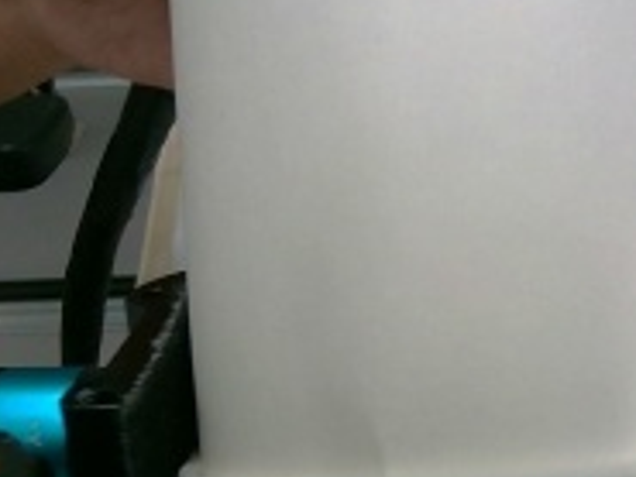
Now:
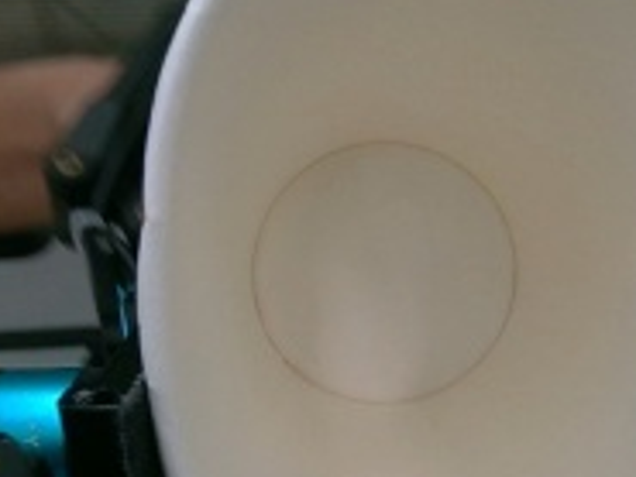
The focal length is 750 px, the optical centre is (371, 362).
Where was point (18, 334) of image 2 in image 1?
[29, 285]
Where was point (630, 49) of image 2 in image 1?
out of view
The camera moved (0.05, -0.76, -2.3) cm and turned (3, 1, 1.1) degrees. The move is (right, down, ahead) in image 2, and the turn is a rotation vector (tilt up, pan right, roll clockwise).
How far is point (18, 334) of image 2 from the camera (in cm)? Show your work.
Match in image 1: (29, 285)
Lens distortion: small
With the camera's turn undone = (29, 285) rotated by (-3, -1, -1.1) degrees = (13, 331)
Parallax in x = 13 - 18 = -5 px, too small to triangulate
Depth ~ 168.0 cm
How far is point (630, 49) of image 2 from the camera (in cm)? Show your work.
Match in image 1: out of view, so can't triangulate
Depth ~ 8.9 cm
